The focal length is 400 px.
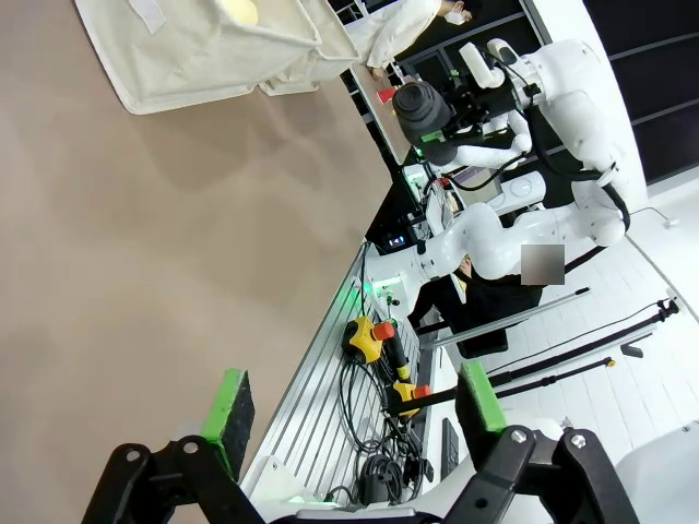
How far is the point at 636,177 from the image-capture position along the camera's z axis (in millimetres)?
3289

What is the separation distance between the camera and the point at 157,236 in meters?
0.313

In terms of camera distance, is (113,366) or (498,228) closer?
(113,366)

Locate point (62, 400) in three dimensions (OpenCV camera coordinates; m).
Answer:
(-0.177, 0.081, 0.189)

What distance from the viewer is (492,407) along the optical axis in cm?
11.0

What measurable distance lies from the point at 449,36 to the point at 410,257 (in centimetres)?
335.5

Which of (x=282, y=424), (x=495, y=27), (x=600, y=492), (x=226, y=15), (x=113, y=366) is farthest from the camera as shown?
(x=495, y=27)

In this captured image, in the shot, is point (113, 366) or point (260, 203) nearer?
point (113, 366)

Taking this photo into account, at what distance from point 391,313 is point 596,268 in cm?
296.6

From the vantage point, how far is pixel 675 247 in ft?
8.805

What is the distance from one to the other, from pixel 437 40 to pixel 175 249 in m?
3.997

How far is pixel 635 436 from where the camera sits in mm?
1751

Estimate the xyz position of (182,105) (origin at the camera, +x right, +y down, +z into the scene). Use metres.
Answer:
(-0.185, -0.182, 0.390)

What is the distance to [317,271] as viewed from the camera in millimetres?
547

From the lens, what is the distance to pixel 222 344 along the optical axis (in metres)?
0.341

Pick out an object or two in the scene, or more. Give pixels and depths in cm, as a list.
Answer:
- basket (196, 54): 29.6 cm

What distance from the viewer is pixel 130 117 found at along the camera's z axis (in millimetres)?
318

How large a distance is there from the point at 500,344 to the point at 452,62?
2763 mm
